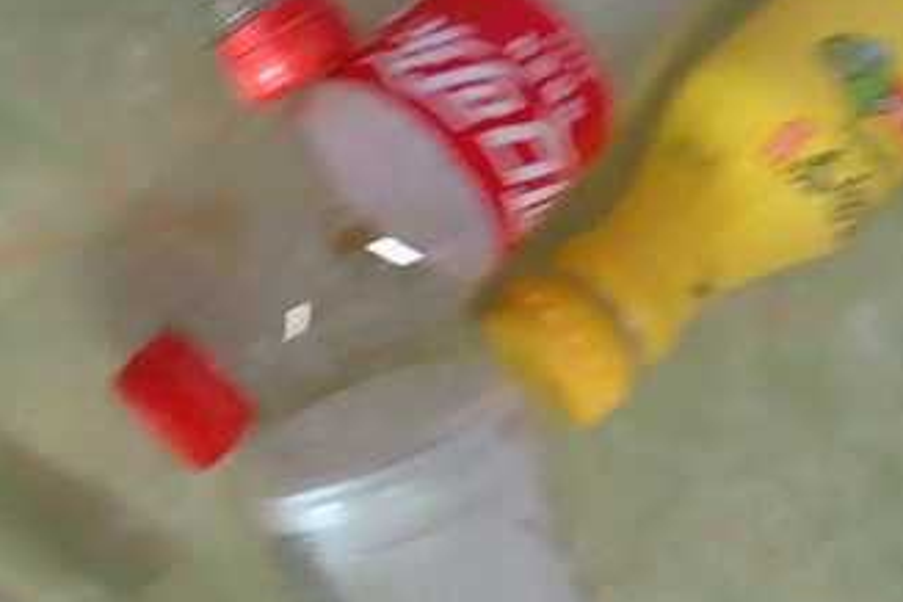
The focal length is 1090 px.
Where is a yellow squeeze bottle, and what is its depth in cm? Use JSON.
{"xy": [843, 86], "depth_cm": 28.6}
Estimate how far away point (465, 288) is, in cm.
30.9
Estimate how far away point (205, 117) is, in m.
0.276
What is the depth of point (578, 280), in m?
0.283
